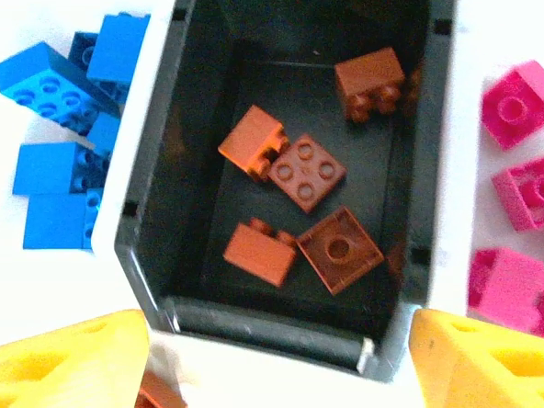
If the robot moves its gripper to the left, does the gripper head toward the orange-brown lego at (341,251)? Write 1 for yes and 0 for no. 0
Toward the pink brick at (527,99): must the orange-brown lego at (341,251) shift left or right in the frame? Right.
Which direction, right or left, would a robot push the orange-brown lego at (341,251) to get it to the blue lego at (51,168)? Left.
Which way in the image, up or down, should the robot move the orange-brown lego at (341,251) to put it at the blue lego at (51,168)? Up.
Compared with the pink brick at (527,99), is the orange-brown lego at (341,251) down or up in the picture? Down.
